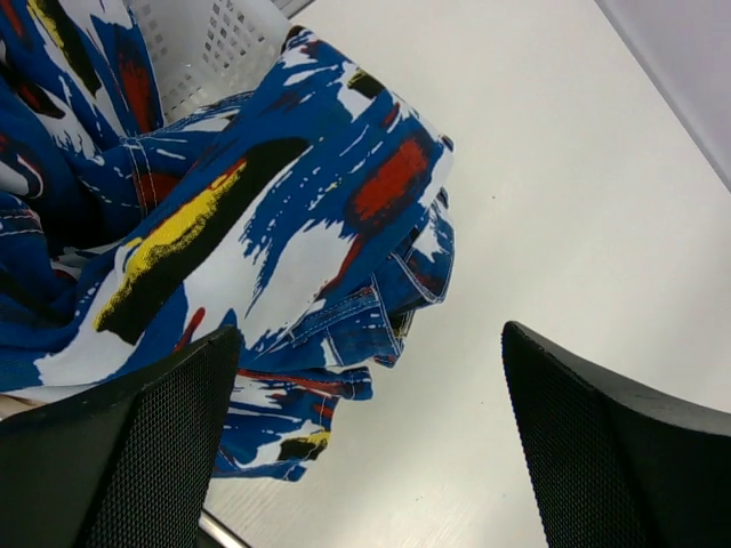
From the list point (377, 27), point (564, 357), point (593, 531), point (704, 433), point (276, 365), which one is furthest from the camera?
point (377, 27)

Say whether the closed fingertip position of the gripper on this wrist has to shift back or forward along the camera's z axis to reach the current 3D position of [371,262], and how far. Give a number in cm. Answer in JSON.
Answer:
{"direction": "forward", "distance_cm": 13.0}

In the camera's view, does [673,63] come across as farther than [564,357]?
Yes

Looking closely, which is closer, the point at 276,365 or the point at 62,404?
the point at 62,404

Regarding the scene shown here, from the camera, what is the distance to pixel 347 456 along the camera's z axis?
0.419 m

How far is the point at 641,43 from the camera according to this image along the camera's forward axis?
1.875 feet

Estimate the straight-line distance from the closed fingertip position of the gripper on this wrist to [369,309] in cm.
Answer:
12.5

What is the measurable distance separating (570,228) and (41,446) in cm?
53.9

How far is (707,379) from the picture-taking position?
57.7 centimetres

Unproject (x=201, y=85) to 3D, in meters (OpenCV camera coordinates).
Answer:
(-0.154, -0.173, 0.402)

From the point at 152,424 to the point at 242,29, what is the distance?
1.100ft

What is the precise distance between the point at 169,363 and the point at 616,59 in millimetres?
644

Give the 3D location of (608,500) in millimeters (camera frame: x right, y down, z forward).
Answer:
(44, 41, 82)

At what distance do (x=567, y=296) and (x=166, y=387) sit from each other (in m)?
0.494

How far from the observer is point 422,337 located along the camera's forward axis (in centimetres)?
44.9

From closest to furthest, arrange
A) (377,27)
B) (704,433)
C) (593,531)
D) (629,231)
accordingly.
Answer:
1. (704,433)
2. (593,531)
3. (377,27)
4. (629,231)

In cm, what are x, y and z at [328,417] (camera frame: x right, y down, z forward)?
(-3.2, 10.4, 33.0)

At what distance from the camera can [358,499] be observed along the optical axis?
1.379 feet

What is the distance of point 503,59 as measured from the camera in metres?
0.501

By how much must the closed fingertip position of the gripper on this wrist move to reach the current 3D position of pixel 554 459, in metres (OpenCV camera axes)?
(0.045, 0.025, -0.044)

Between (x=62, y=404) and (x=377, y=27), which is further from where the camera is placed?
(x=377, y=27)

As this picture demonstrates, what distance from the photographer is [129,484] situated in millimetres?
82

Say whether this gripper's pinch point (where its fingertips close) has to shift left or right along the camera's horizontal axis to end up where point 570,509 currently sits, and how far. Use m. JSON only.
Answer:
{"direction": "right", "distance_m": 0.045}

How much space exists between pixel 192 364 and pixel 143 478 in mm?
29

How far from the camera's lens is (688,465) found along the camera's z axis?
6.1 centimetres

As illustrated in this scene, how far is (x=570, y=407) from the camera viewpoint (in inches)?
3.81
